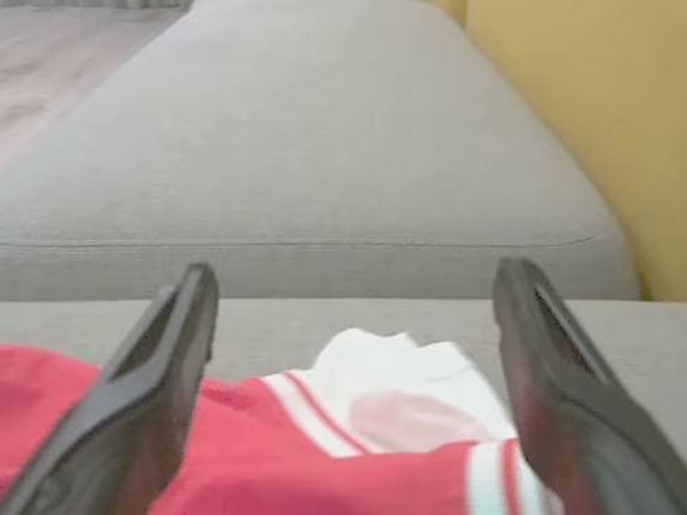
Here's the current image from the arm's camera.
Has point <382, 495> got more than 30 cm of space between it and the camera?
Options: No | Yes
No
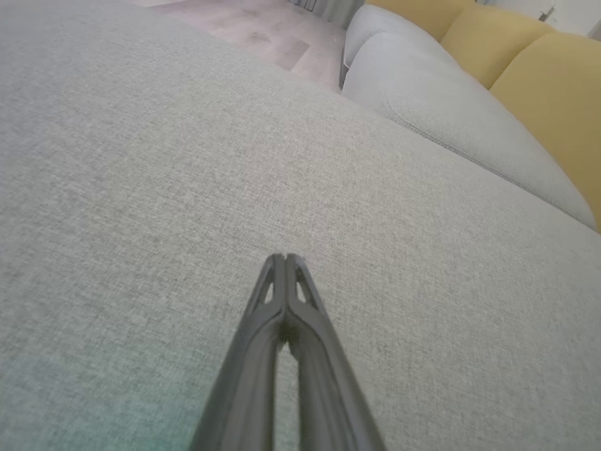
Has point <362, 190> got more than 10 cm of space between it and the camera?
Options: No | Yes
Yes
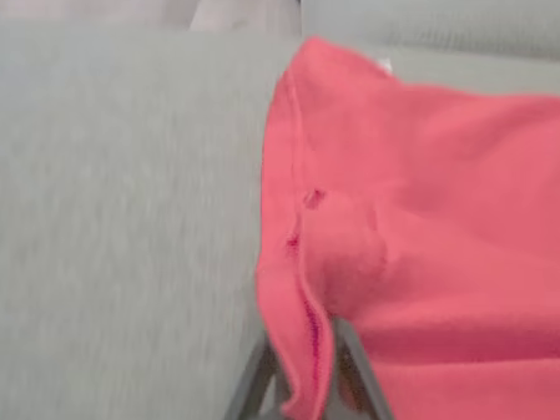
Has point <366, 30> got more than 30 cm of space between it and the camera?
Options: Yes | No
Yes
